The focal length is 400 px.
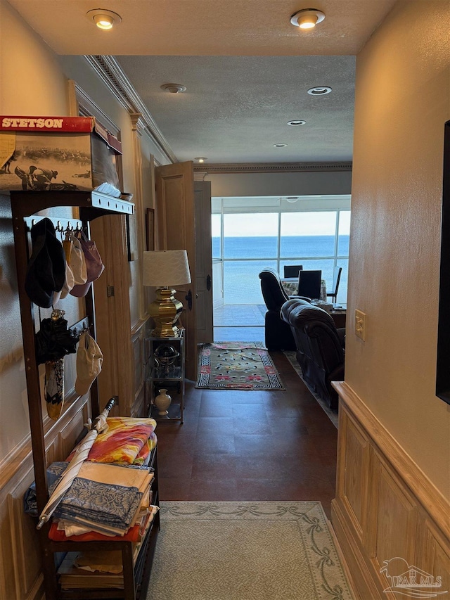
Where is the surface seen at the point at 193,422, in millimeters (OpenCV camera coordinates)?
(-278, 1064, 3477)

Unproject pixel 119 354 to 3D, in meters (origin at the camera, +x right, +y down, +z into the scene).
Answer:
(-0.80, 0.42, 3.03)

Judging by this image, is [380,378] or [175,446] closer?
[380,378]

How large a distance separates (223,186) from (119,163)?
13.2ft

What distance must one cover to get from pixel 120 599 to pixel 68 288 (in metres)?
1.24

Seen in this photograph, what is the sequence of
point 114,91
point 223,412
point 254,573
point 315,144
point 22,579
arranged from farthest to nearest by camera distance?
point 315,144 > point 223,412 > point 114,91 > point 254,573 > point 22,579

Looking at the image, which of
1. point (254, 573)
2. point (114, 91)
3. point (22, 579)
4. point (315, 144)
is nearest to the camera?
point (22, 579)

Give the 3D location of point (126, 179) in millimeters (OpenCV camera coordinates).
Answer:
(-751, -921, 3062)

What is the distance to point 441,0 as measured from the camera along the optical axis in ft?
3.64

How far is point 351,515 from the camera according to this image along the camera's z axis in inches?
74.5

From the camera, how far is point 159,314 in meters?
3.54

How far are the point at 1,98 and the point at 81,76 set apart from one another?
0.95 metres

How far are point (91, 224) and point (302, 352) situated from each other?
2.60 metres

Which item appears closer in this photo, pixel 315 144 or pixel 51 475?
pixel 51 475

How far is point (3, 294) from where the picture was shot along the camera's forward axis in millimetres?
1372

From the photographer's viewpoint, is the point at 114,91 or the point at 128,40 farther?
the point at 114,91

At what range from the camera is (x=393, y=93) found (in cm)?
145

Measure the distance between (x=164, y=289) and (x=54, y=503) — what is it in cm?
234

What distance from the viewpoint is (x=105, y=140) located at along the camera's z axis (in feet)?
4.42

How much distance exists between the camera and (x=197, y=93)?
10.5 feet

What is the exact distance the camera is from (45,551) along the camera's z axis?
148 cm

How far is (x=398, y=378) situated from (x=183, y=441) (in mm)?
2138

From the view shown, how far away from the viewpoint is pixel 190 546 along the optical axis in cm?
206
